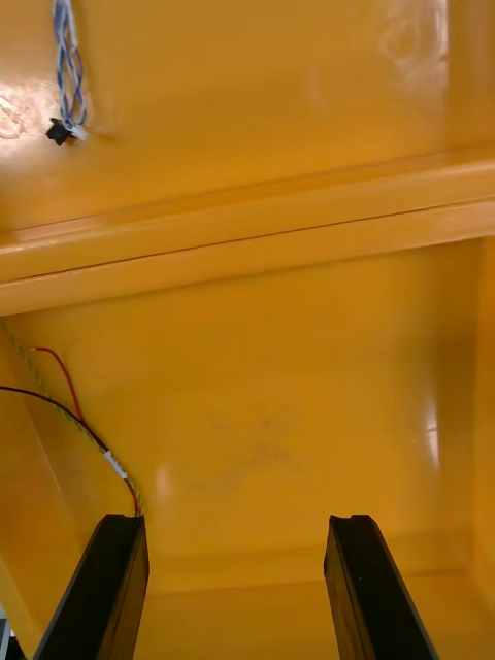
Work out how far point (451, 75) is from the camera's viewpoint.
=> About 20.3cm from the camera.
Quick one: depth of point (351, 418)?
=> Depth: 27.2cm.
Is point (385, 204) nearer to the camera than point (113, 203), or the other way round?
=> Closer: point (385, 204)
